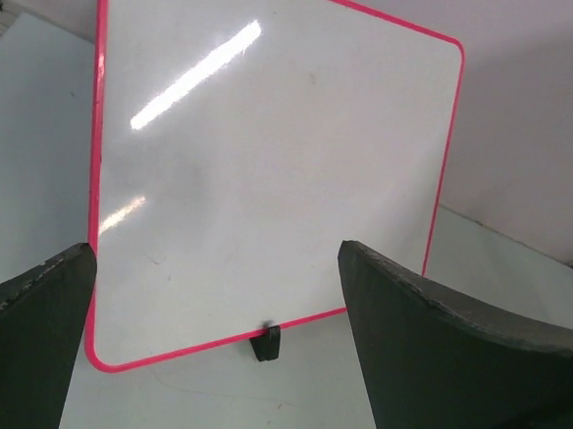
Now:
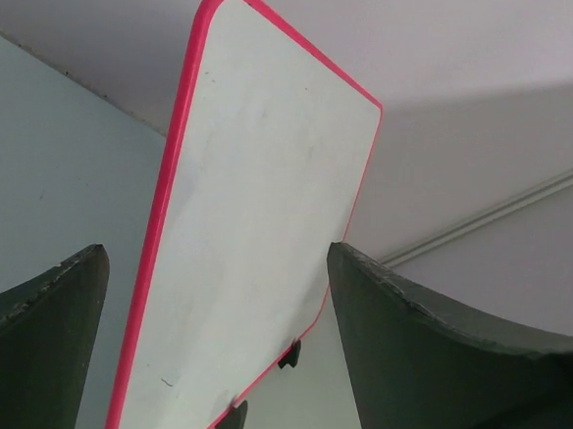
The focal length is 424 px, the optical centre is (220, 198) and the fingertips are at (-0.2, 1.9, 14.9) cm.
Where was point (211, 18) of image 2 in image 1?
out of view
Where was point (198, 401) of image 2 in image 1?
[206, 298]
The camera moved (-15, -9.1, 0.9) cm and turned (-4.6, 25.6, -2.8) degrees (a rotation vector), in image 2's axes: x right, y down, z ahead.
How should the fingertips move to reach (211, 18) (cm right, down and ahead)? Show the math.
Same point in image 1: out of view, so can't triangulate
Depth ~ 17.6 cm
Right of the camera = (x - centre x) * depth / focal length = (211 - 220) * 17.6 / 424 = -0.4 cm
Down from the camera = (y - centre y) * depth / focal length = (18 - 198) * 17.6 / 424 = -7.5 cm
From the fingertips = (right, down, depth) - fingertips = (-0.4, -7.5, 17.6) - (-0.2, 1.9, 14.9) = (-0.2, -9.4, 2.7) cm
If I closed now, would that point be between the fingertips? no
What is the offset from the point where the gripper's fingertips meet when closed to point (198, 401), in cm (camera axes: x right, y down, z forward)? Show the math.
Same point in image 1: (206, 298)
Lens distortion: small
Without the rotation = (206, 298) rotated by (4.6, -25.6, 2.8) degrees = (-4, 267)
Shift in x = -4 - 198 = -202 px
Pixels from centre = -4 - 220 = -224 px
Depth = (focal length * move right - pixels from centre * move ahead) / shift = (424 * (-15) - (-224) * 0.9) / (-202) = (-6360 - (-201.6)) / (-202) = -6158.4 / (-202) = 30.5 cm
Right of the camera = (x - centre x) * depth / focal length = (198 - 220) * 30.5 / 424 = -1.6 cm
Down from the camera = (y - centre y) * depth / focal length = (401 - 198) * 30.5 / 424 = 14.6 cm
From the fingertips = (right, down, depth) - fingertips = (-1.6, 14.6, 30.5) - (-0.2, 1.9, 14.9) = (-1.4, 12.7, 15.6) cm
If I closed now, would that point be between the fingertips? no
